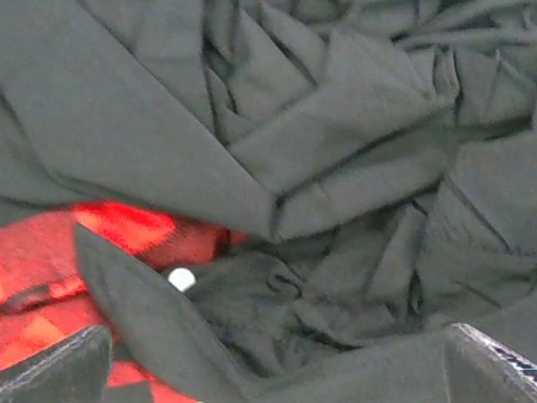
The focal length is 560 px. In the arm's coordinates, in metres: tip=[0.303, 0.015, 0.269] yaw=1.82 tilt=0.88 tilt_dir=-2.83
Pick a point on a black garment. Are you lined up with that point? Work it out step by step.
Black garment: pixel (314, 138)
Going straight down, the gripper lands at: (298, 314)
Gap right in the image ≈ 0.007 m
Gap up in the image ≈ 0.067 m
Image right, in the arm's axes = (cos(yaw), sin(yaw)) = (cos(1.82), sin(1.82)) = (-0.247, 0.969)
Image up, in the arm's axes = (-sin(yaw), cos(yaw)) = (-0.969, -0.247)
Move = gap right * image right + gap up * image up = 0.007 * (-0.247, 0.969) + 0.067 * (-0.969, -0.247) = (-0.067, -0.010) m
New position = tip + move = (0.303, 0.015) + (-0.067, -0.010) = (0.236, 0.005) m
Length of the move = sqrt((-0.067)^2 + (-0.010)^2) = 0.068 m
Lined up (within 0.02 m)? 0.068 >= 0.02, so no
